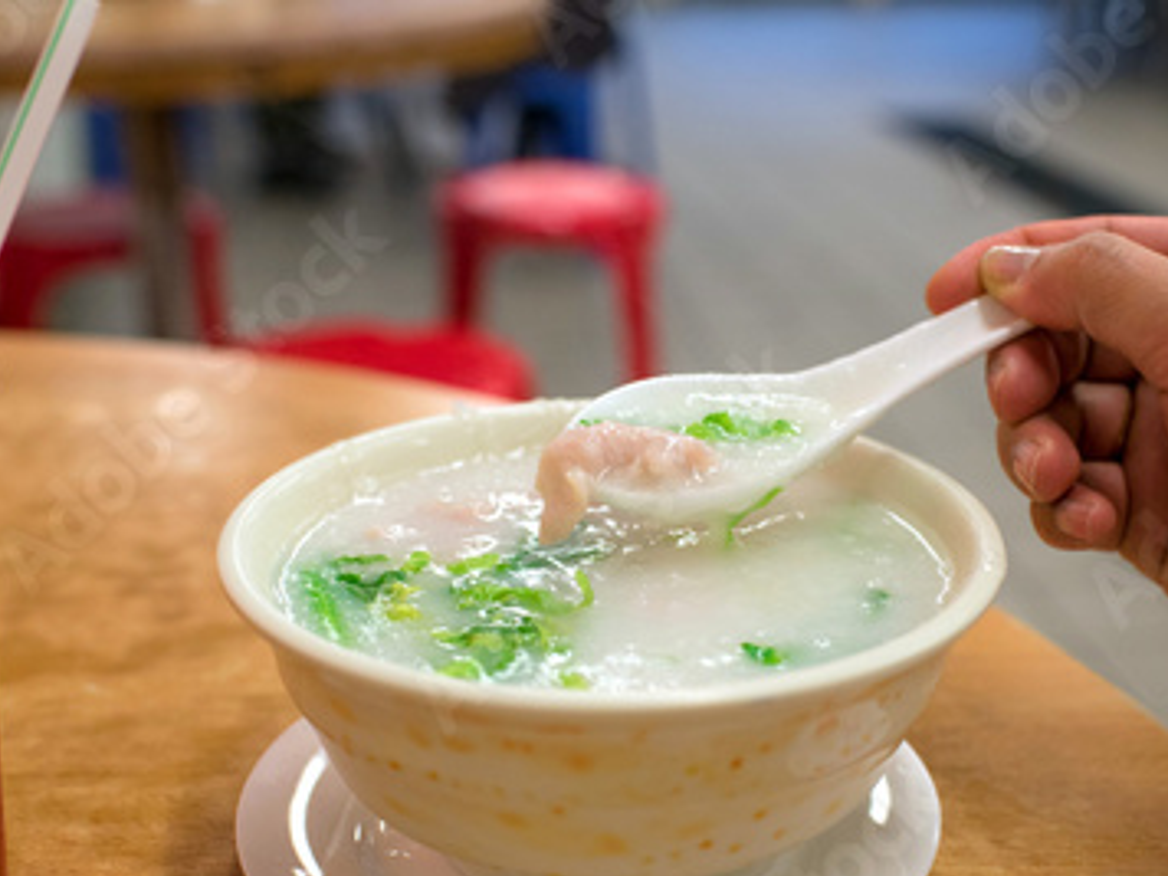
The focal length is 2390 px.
Between the white ceramic bowl near (x=602, y=749) and the piece of pork near (x=615, y=464), which is nearer the lens? Answer: The white ceramic bowl.
Quick one: depth of the white ceramic spoon? Answer: 0.642 m.
camera to the spot at (x=139, y=710) distance pls Answer: 0.632 m.
Please determine how far apart the white ceramic spoon near (x=795, y=401) and the white bowl rim near (x=579, y=697) are. Answer: 0.185 m.
how far away is the white bowl rim from the camera in this shot Answer: 0.479 m.
What's the depth to the spot at (x=536, y=562)? Answer: 0.592 m.
